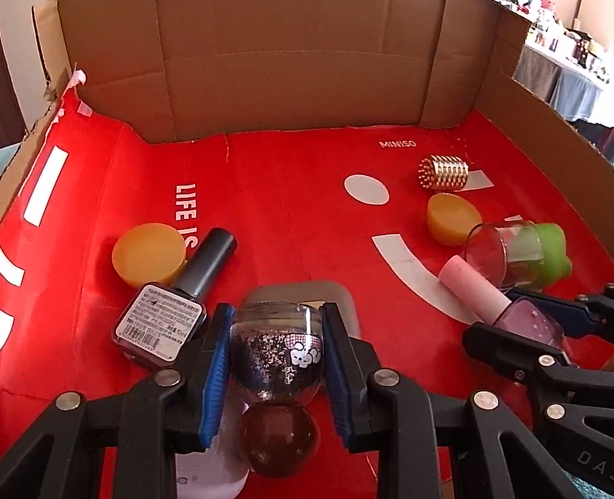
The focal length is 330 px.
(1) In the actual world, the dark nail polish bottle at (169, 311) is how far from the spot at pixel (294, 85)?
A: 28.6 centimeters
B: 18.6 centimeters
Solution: B
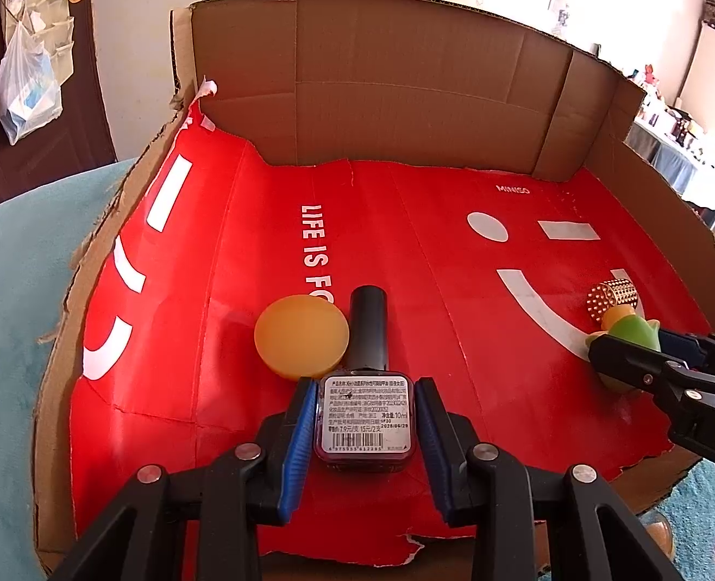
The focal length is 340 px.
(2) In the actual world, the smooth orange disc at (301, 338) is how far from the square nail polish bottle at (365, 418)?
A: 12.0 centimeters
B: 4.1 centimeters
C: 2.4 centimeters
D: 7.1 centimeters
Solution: B
